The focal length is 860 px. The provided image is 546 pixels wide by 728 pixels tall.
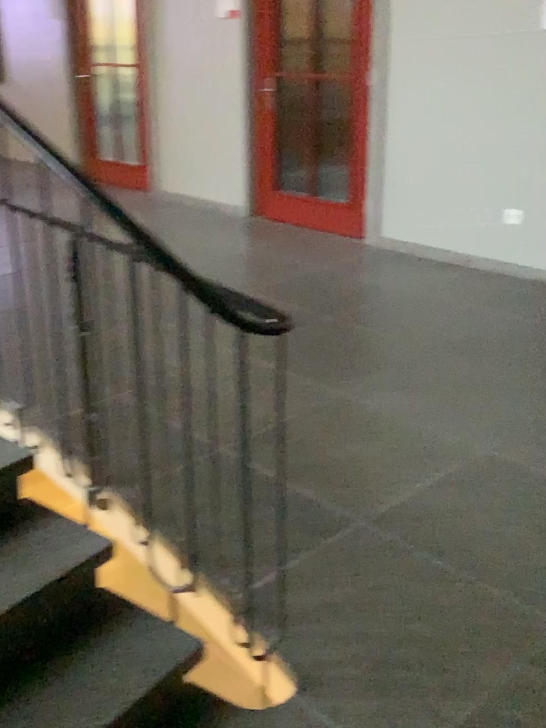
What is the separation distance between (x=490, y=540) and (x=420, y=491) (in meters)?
0.33

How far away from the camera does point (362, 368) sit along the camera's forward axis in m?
3.91

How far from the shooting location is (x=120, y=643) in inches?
80.8

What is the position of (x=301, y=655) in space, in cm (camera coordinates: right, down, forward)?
(7, 72, 223)

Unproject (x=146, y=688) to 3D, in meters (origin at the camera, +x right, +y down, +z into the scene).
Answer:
(-0.28, 0.71, 1.95)

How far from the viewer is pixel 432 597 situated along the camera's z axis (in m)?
2.44

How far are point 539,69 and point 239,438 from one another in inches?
132

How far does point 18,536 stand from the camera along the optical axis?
222 centimetres

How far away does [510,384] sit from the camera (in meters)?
3.75

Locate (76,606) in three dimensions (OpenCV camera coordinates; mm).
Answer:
(-482, 590, 2149)

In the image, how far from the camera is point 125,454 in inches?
123

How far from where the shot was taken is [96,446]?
10.1 ft

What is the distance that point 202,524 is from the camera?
2.73m

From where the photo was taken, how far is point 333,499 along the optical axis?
114 inches
